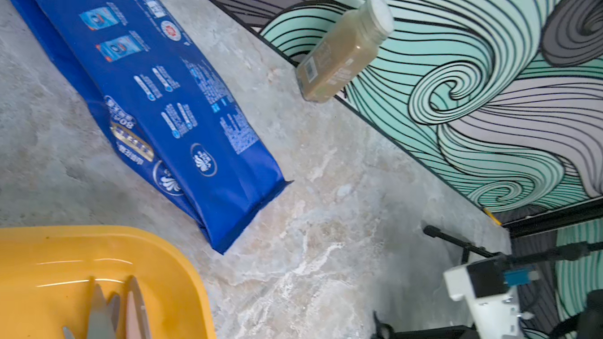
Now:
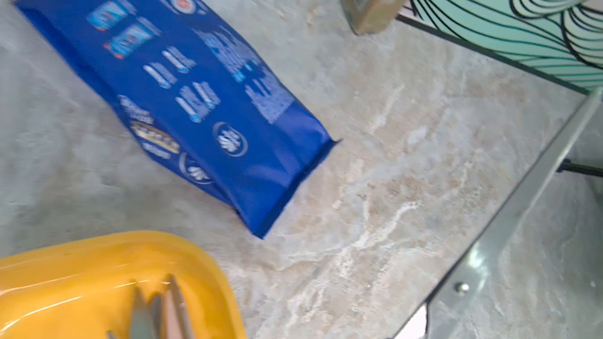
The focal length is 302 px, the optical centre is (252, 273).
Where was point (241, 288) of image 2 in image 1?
hidden
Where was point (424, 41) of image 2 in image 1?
[351, 119]
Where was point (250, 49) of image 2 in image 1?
[225, 87]
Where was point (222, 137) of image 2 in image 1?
[197, 156]
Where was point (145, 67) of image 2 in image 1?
[135, 77]
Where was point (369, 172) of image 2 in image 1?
[309, 212]
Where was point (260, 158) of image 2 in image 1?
[227, 182]
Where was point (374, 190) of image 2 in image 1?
[311, 228]
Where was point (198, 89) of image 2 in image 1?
[180, 110]
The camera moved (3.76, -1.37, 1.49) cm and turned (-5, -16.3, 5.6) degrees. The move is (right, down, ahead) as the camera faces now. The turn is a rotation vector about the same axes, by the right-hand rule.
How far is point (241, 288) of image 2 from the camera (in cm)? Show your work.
Match in image 1: hidden, so can't triangulate
Estimated depth ≈ 24.4 cm
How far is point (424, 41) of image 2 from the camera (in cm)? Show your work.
Match in image 1: (351, 119)
Lens distortion: small, but non-square pixels can throw off triangulation
Estimated depth ≈ 34.5 cm
